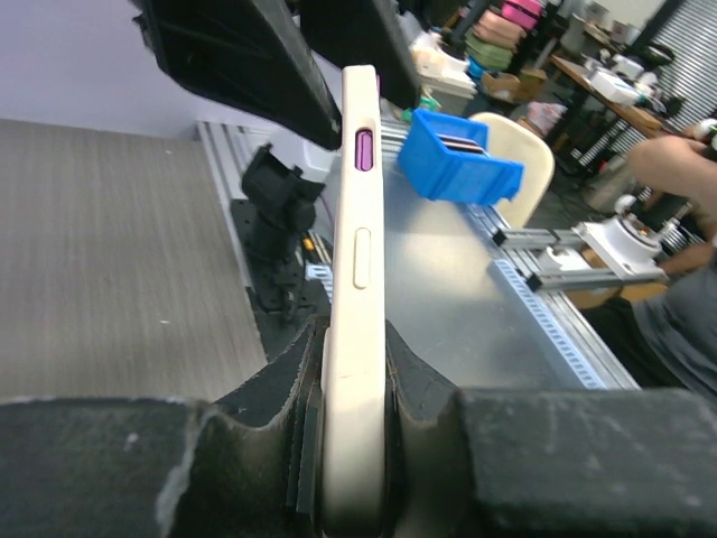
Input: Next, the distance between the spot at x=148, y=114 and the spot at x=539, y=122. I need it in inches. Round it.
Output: I get 129 in.
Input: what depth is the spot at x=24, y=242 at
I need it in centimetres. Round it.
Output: Its depth is about 46 cm.
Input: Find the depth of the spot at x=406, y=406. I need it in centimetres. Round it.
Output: 7 cm, roughly.
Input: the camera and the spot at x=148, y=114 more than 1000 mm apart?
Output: Nope
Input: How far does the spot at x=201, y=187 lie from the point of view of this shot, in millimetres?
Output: Around 635 mm.
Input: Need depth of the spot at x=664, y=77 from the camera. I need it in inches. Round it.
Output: Estimated at 136 in.
